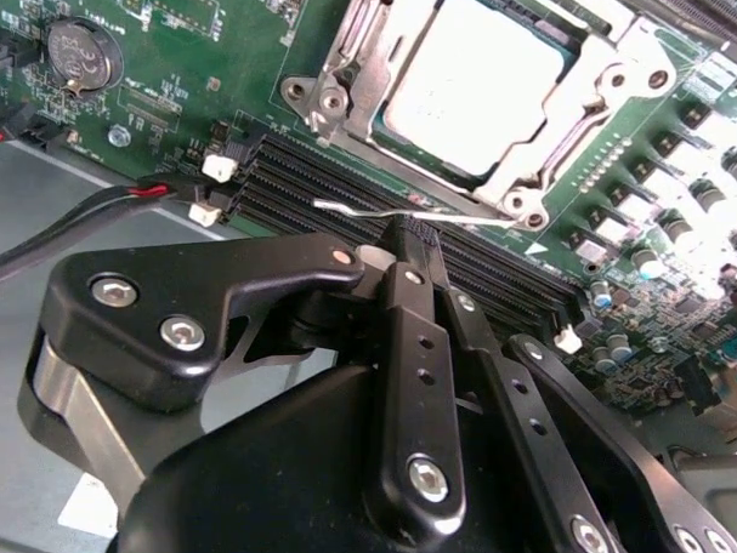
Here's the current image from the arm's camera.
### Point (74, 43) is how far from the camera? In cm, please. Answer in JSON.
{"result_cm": 14.9}

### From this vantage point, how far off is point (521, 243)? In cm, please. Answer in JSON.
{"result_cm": 18.1}

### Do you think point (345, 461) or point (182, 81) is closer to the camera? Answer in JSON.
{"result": "point (345, 461)"}

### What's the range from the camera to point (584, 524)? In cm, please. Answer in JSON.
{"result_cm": 6.7}

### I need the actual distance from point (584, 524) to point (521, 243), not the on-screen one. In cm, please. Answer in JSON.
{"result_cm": 12.7}

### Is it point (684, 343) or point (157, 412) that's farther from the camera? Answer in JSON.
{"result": "point (684, 343)"}

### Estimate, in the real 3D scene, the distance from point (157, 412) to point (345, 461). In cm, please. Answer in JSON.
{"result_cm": 2.8}

